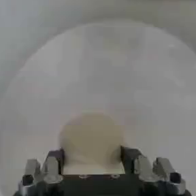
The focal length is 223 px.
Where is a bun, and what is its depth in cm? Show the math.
Pixel: (90, 141)
Opposite edges: (59, 143), (123, 143)
Apparent size = 123 - 59 = 64 px
True size ≈ 6.0 cm
Depth = focal length · true size / apparent size = 223 · 6.0 / 64 = 20.9 cm
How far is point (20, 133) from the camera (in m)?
0.261
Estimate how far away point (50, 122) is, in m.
0.266
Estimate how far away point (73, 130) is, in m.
0.209
